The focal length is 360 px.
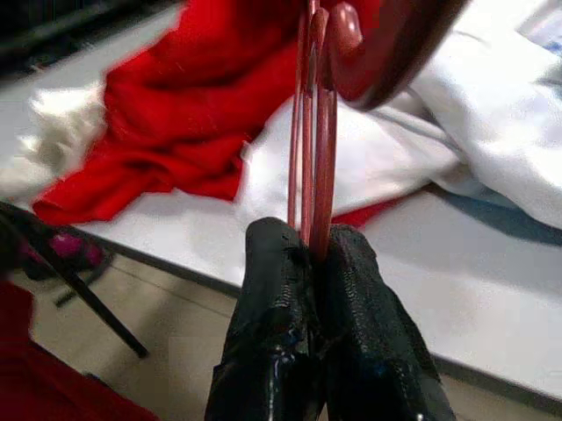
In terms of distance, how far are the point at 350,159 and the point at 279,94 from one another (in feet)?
0.264

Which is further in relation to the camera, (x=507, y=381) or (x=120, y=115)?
(x=120, y=115)

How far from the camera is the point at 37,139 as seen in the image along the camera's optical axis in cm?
33.8

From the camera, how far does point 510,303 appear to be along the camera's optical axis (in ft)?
0.554

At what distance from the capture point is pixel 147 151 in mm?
277

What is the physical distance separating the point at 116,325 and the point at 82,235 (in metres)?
0.625

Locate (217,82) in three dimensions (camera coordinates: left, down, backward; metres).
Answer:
(0.043, -0.092, -0.261)

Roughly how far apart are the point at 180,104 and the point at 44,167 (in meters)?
0.170

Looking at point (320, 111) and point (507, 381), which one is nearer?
point (320, 111)

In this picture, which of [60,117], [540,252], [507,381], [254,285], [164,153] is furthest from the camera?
[60,117]

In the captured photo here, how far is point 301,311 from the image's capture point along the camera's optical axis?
6.1 centimetres

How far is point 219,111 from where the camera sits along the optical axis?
0.800 feet

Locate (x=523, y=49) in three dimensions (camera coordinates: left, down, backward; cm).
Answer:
(-13.8, -8.8, -19.7)

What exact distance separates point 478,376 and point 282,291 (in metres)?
0.138

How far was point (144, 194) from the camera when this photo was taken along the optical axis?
293 mm

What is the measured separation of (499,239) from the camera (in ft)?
0.640

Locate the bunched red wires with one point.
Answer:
(311,132)

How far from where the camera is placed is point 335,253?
7.5 cm
